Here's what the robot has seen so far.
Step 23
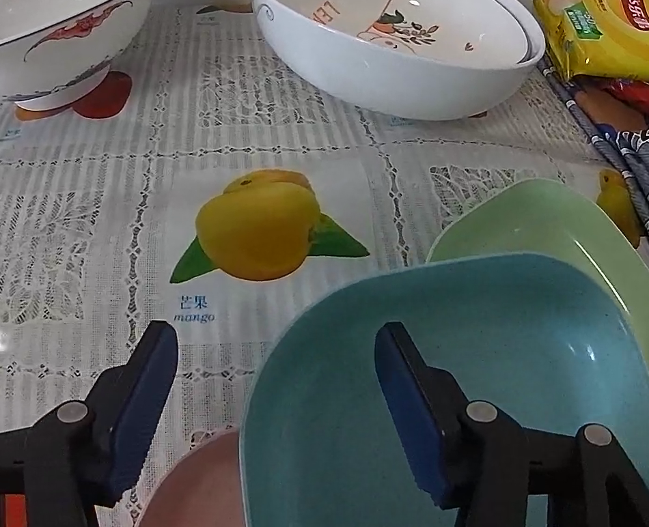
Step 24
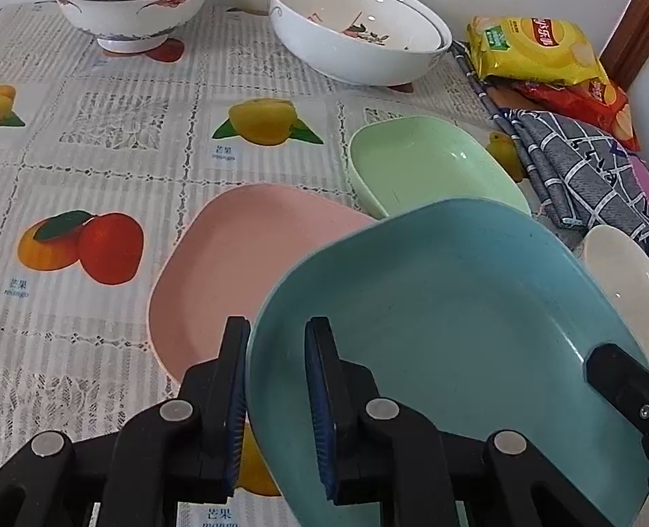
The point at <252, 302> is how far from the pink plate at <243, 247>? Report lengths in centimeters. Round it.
3 cm
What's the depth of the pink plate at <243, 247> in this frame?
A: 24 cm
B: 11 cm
A: 24 cm
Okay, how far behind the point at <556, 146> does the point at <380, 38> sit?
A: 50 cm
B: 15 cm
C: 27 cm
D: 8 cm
D: 8 cm
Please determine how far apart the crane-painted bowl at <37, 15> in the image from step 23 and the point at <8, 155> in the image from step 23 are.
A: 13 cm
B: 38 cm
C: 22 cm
A: 13 cm
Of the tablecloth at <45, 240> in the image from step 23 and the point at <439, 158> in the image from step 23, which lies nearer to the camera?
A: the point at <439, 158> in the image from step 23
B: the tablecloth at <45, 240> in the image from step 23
B: the tablecloth at <45, 240> in the image from step 23
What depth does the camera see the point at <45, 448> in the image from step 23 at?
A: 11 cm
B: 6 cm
B: 6 cm
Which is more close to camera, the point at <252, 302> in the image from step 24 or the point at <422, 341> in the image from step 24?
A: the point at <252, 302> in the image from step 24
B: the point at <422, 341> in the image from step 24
B: the point at <422, 341> in the image from step 24
